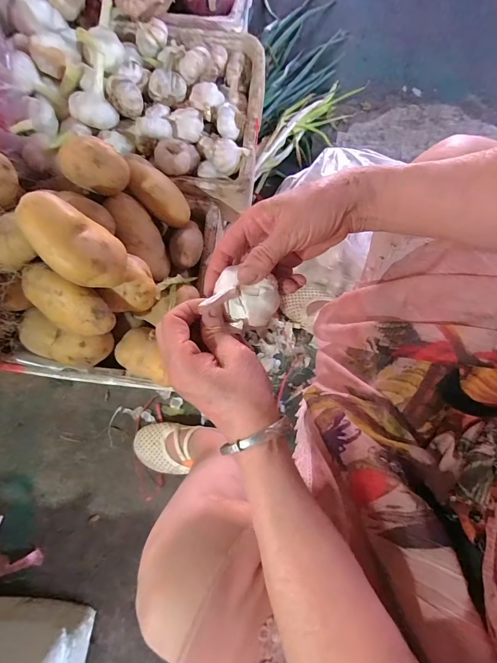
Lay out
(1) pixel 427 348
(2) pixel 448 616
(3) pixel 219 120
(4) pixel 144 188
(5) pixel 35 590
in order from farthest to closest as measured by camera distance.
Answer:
(5) pixel 35 590 → (3) pixel 219 120 → (4) pixel 144 188 → (1) pixel 427 348 → (2) pixel 448 616

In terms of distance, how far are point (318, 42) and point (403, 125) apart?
329 mm

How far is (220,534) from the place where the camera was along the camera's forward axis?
290 millimetres

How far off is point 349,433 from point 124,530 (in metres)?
0.609

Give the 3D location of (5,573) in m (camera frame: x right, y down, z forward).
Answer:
(-0.479, 0.479, 0.698)

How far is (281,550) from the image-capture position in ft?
0.788

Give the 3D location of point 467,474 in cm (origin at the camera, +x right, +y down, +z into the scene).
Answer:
(19.4, 12.6, 29.7)

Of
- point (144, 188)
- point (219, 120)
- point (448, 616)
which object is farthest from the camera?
point (219, 120)

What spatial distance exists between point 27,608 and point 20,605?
2.0cm

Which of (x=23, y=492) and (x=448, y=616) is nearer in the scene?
(x=448, y=616)

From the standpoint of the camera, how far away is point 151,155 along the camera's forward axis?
0.546 m

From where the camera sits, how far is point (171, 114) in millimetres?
549

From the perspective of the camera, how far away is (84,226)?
38.7 centimetres

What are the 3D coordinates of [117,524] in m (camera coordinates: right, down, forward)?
(-0.268, 0.396, 0.717)

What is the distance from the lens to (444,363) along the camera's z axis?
0.331 metres

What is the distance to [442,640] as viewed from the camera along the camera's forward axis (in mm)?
246

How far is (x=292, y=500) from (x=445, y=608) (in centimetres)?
14.0

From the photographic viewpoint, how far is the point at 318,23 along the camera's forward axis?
2.984ft

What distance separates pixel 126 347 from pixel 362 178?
1.203 ft

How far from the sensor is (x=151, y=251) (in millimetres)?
493

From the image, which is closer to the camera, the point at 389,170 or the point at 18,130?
the point at 389,170

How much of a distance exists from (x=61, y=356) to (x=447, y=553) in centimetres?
47.9
